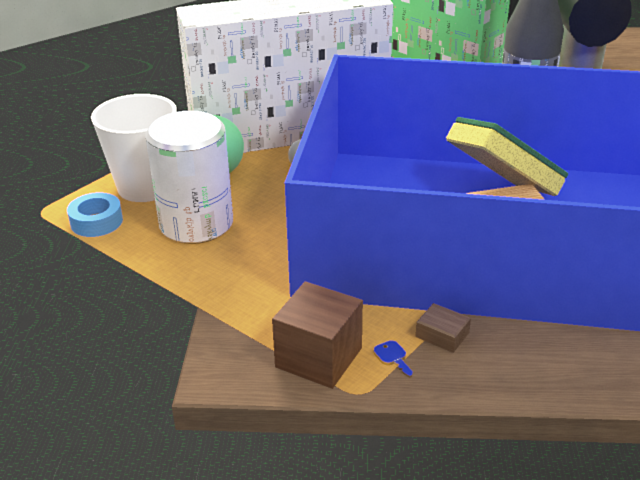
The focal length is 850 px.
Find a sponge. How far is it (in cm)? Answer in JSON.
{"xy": [506, 155], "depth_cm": 80.2}
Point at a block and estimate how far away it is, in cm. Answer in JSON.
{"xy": [318, 334], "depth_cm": 64.1}
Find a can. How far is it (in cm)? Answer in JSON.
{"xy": [190, 176], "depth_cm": 78.0}
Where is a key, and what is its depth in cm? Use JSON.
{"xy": [392, 356], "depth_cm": 69.1}
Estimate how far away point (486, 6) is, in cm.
97.7
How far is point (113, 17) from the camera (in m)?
3.65
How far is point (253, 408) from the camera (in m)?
0.65
